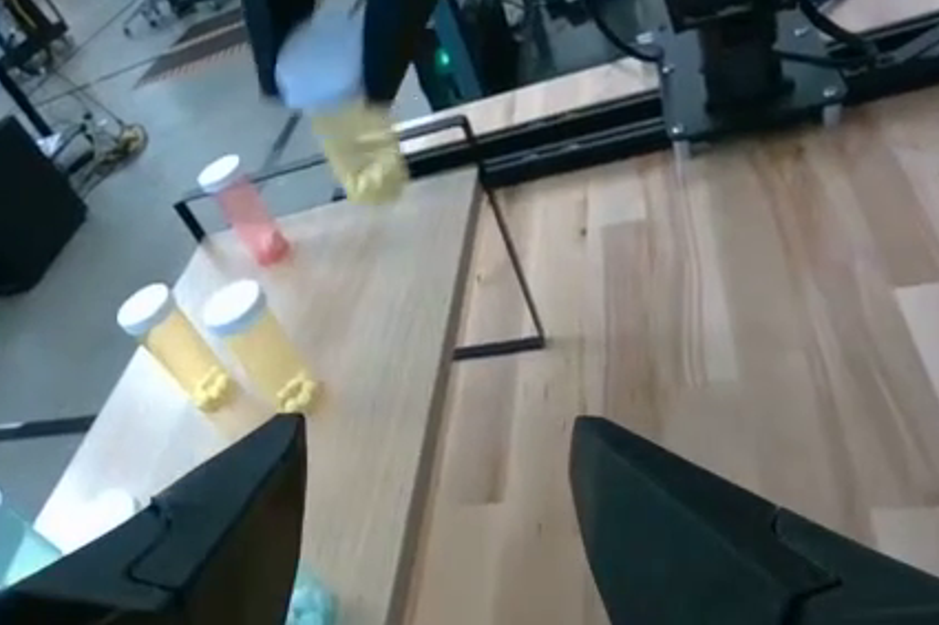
<question>If the arm reached for the image centre instead of the yellow bottle at (153,321), which way would it be off from the yellow bottle at (153,321), left or right?</question>
<answer>right</answer>
<question>In top-left-origin pixel coordinates, is the y of the yellow bottle at (153,321) minus the y of the pink bottle at (222,179) negative or positive?</question>
<answer>positive</answer>
<question>If you rotated this photo by 180 degrees, would the yellow bottle at (153,321) be the higher of the two, compared with the pink bottle at (222,179)?</question>
<answer>yes</answer>
